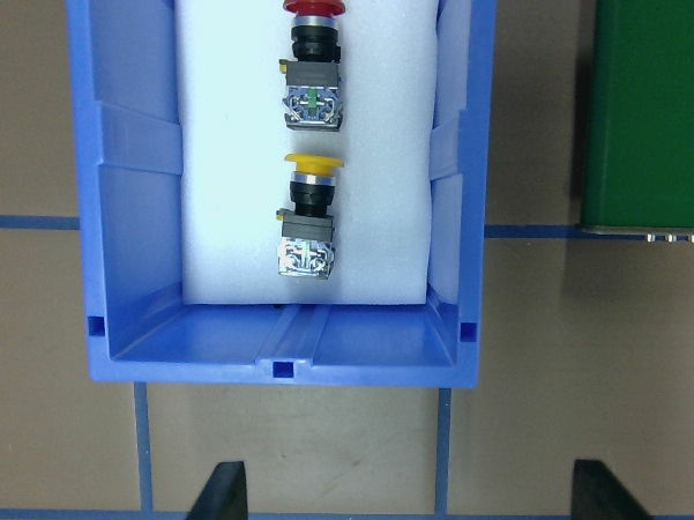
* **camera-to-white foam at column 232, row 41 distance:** 35.2 cm
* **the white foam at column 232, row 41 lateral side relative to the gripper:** left
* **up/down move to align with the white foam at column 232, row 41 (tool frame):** up: 19.3 cm
